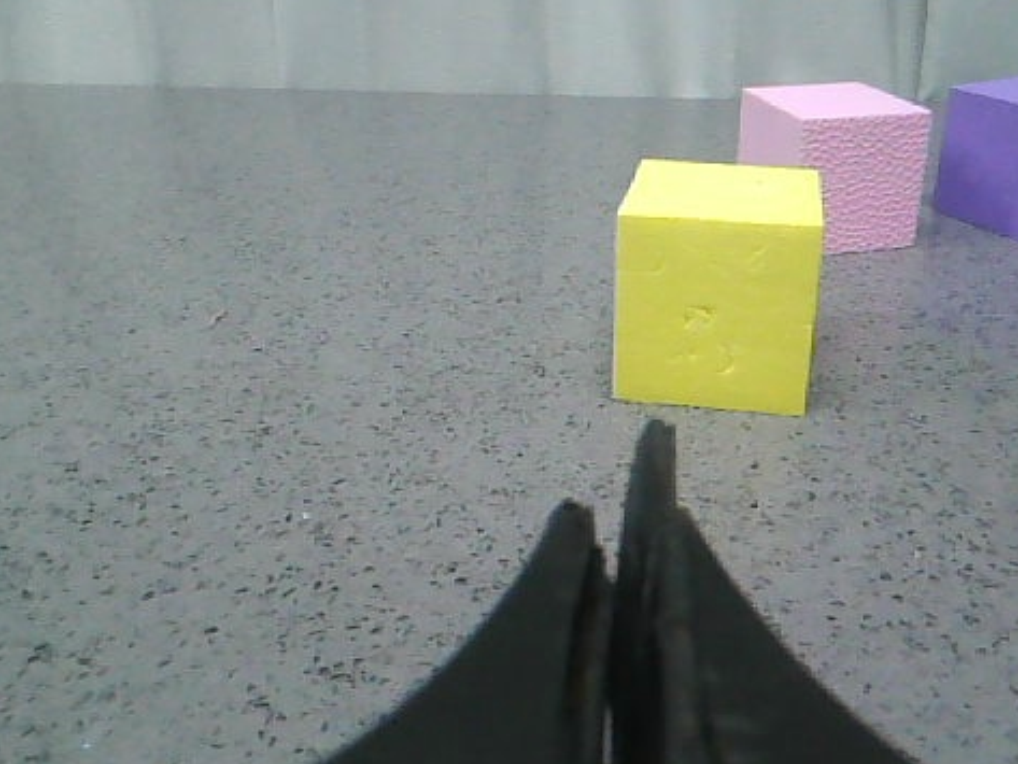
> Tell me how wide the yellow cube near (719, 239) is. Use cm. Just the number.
5.9
